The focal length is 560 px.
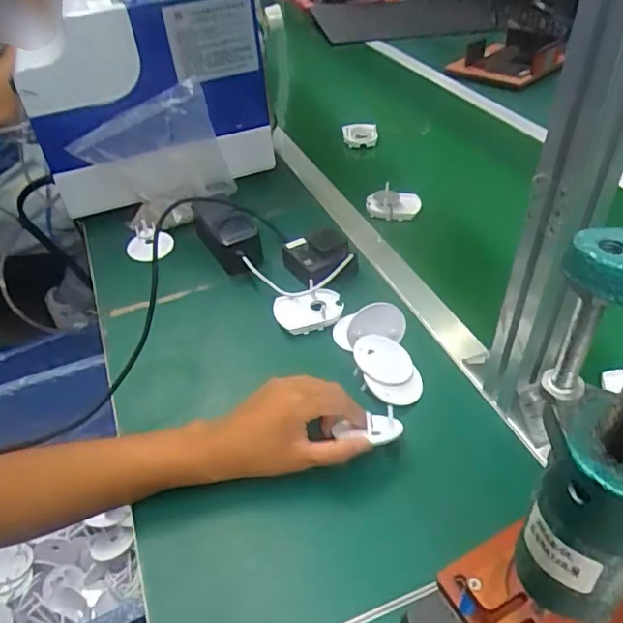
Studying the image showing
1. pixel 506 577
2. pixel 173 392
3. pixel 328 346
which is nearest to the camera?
pixel 506 577

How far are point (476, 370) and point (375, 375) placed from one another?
0.339ft

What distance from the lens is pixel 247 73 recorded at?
77.5 cm

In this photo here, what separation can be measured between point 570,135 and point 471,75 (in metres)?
0.86

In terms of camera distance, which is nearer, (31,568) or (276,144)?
(31,568)

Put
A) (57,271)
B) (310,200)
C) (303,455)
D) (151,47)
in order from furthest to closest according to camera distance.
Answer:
(57,271) → (310,200) → (151,47) → (303,455)

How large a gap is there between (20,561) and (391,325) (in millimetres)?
668

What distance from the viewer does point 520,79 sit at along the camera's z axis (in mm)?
1123

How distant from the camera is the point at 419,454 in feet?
1.76

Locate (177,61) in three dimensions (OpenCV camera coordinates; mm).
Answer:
(-182, -339, 756)

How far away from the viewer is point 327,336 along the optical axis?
24.89 inches

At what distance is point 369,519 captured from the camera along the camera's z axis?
47.7cm

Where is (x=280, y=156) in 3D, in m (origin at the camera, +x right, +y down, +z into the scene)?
(-0.055, -0.273, 0.978)

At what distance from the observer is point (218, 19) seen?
68.2 centimetres

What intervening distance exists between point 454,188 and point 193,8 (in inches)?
16.71

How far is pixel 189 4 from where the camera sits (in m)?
0.66

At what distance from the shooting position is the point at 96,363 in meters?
0.84

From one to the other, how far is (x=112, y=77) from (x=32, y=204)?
0.46 metres

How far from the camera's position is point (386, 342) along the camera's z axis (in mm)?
588

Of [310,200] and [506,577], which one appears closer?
[506,577]

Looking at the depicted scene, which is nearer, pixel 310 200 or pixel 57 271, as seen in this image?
pixel 310 200

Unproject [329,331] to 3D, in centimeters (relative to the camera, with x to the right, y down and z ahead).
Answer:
(2.0, 2.3, 63.5)

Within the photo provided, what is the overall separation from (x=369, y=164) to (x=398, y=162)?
0.188 ft
